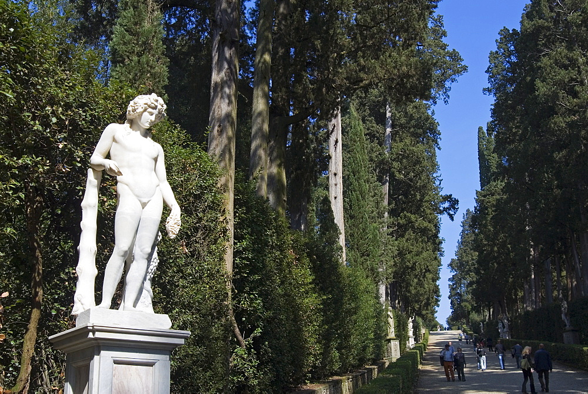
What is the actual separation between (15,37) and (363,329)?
16379 millimetres

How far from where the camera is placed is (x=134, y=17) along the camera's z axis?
1028 cm

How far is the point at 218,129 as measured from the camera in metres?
10.8

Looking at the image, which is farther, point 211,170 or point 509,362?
point 509,362

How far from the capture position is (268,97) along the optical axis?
13.4m

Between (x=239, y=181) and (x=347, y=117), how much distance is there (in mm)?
22424

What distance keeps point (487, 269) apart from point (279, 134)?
3900 cm

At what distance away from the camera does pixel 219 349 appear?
877 centimetres

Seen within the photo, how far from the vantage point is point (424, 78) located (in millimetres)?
16234

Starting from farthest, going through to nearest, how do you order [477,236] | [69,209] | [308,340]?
[477,236] → [308,340] → [69,209]

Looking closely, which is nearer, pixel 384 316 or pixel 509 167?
pixel 384 316

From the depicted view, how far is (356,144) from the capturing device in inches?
1138

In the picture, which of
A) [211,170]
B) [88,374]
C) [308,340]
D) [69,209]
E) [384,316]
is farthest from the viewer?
[384,316]

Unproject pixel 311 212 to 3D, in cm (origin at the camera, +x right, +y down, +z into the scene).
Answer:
(77, 70, 2764)

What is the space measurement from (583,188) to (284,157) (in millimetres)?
18082

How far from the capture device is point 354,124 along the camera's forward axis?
29625 millimetres

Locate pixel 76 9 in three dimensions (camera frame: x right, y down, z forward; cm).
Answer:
(-571, -494, 1642)

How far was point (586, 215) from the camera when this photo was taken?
95.9ft

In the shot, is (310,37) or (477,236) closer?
(310,37)

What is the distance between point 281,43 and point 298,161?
430 cm

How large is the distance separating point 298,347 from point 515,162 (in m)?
23.1

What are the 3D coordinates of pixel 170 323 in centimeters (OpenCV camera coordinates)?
(-108, 111, 547)

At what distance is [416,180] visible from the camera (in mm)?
38969
